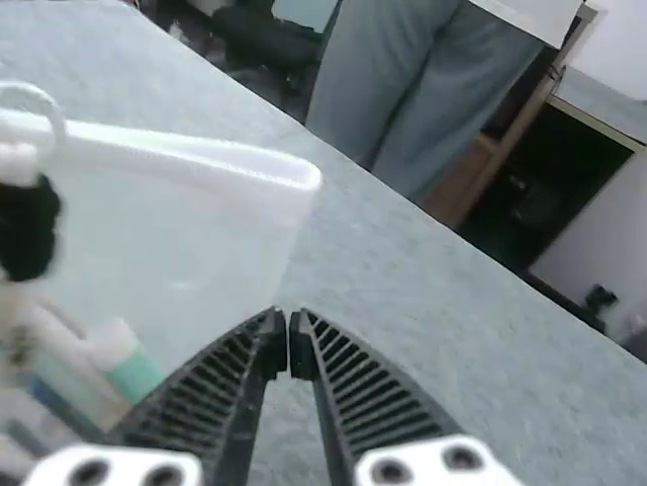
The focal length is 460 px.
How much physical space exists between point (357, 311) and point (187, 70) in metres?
0.406

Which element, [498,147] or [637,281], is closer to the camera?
[498,147]

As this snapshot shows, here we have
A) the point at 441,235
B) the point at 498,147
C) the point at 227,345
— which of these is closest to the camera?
the point at 227,345

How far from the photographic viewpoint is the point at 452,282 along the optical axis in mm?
491

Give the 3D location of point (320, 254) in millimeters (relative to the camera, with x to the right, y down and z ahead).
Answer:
(4, 17, 448)

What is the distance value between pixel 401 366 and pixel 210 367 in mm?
309

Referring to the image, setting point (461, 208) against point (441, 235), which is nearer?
point (441, 235)

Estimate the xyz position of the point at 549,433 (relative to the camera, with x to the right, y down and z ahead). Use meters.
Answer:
(0.197, 0.166, 0.391)

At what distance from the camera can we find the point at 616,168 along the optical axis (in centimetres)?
141.5

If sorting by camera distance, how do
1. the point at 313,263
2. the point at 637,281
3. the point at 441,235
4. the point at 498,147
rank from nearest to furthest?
1. the point at 313,263
2. the point at 441,235
3. the point at 498,147
4. the point at 637,281

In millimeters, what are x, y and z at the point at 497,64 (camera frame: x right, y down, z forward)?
(310, -297, 792)

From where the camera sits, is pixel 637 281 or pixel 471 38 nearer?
pixel 471 38

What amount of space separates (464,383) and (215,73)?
499 mm

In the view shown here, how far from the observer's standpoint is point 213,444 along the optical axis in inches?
3.24

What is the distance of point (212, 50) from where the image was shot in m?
1.945

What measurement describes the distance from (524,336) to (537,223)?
1.298 meters

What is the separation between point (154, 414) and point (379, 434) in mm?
42

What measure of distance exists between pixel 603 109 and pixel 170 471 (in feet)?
5.113

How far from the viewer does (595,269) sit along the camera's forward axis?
1595 millimetres

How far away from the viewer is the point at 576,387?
444mm

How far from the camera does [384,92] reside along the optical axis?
87.8 centimetres

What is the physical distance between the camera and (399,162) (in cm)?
96.2

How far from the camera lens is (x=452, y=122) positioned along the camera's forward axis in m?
0.881
